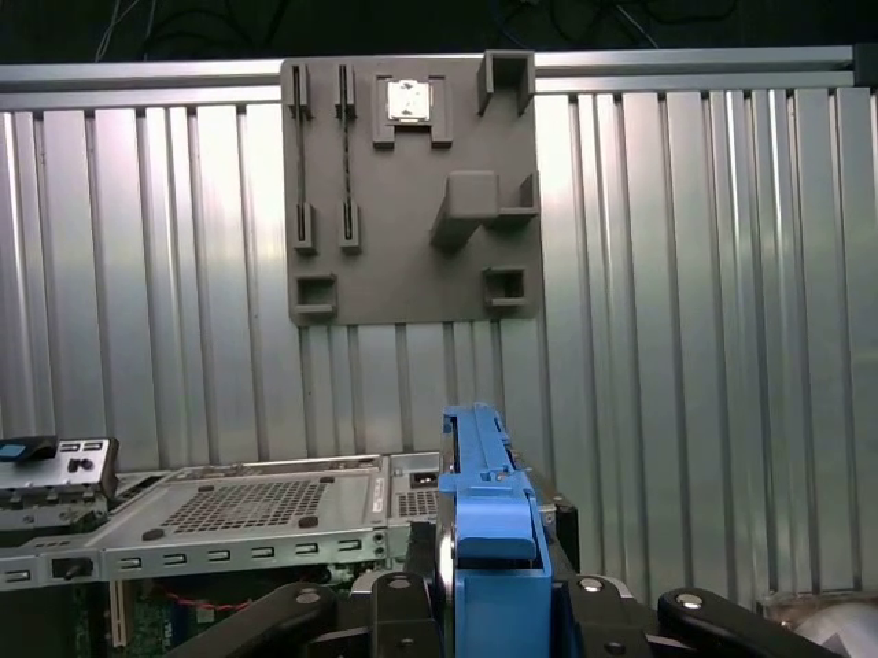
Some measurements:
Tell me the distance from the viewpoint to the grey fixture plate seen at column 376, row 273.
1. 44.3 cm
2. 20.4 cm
1.
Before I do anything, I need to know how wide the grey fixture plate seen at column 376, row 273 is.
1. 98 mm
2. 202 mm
2.
